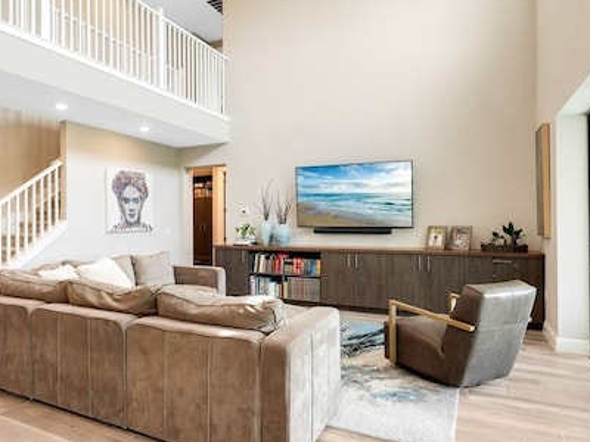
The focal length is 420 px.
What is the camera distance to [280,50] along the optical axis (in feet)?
21.3

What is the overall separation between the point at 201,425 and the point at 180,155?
591 centimetres

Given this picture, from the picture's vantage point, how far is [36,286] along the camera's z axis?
2.84m

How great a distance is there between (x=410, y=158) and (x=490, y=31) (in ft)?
5.73

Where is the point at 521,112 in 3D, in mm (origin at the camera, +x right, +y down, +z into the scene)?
(2644, -1281, 5278)

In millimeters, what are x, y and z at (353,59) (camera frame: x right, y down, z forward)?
(791, -2273, 6059)

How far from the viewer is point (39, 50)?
12.3ft

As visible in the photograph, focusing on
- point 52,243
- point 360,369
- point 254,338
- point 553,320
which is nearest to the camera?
point 254,338

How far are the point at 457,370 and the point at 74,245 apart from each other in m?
4.76

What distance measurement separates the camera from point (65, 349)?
2.53m

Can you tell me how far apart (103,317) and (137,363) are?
0.36 m

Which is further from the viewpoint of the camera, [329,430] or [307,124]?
[307,124]

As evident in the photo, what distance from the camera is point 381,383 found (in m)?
3.20

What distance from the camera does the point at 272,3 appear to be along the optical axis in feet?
21.6

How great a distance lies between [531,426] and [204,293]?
82.2 inches

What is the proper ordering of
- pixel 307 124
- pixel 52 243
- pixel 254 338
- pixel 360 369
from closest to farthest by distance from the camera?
1. pixel 254 338
2. pixel 360 369
3. pixel 52 243
4. pixel 307 124

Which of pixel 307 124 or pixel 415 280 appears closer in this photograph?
pixel 415 280

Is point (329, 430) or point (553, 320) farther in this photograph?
point (553, 320)

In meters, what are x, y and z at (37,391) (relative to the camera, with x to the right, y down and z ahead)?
(-1.71, 1.13, 2.66)

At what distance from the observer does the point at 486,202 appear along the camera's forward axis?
5430mm

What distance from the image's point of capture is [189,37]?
6033 mm

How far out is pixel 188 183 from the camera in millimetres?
7493

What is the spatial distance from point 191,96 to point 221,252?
241 centimetres
